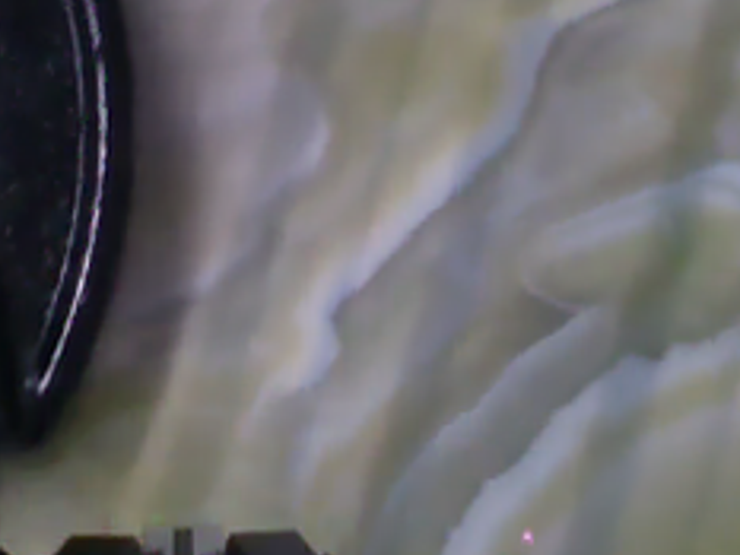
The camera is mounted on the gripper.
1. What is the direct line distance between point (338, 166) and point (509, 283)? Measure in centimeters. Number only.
4.1
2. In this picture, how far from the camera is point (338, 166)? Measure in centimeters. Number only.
28.3
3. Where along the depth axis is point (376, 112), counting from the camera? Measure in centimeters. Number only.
28.3
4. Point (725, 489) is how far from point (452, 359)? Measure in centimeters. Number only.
5.9
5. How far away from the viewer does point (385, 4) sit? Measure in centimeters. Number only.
28.3
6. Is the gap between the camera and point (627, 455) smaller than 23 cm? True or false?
false
